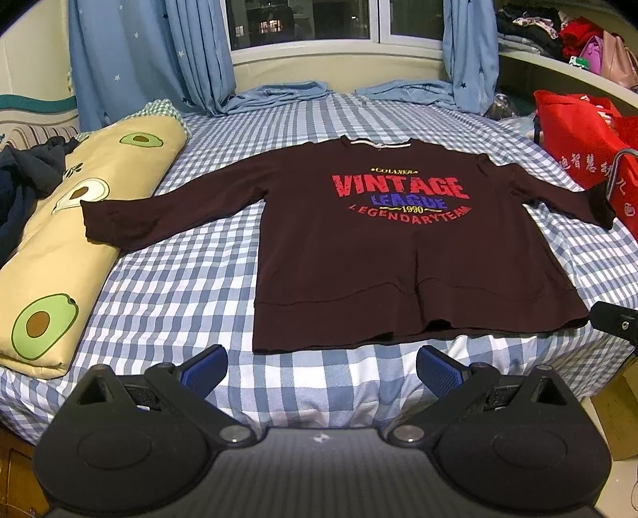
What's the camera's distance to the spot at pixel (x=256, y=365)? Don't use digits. three hundred six millimetres
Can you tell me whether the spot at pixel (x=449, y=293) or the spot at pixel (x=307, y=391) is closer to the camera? the spot at pixel (x=307, y=391)
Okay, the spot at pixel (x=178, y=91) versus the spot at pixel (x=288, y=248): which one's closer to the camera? the spot at pixel (x=288, y=248)
